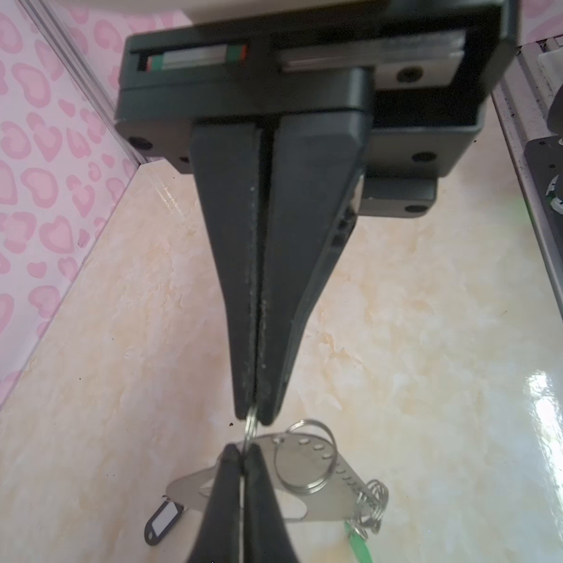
### How much more forward travel do the fingers need to be level with the green-tagged key seen at (360, 541)? In cm, please. Use a full sentence.
The gripper's remaining advance to be level with the green-tagged key seen at (360, 541) is 7.7 cm.

### Right or left: which way to slide the gripper toward the green-tagged key seen at (360, 541)? Use a full sentence.
Compared with the jaws, the green-tagged key seen at (360, 541) is off to the right.

### From the wrist camera's point of view, how high or low is the green-tagged key seen at (360, 541) relative to the gripper's aim? In cm, please. Use a full sentence.
In the end effector's frame, the green-tagged key seen at (360, 541)'s up/down displacement from the approach line is 20.2 cm down.

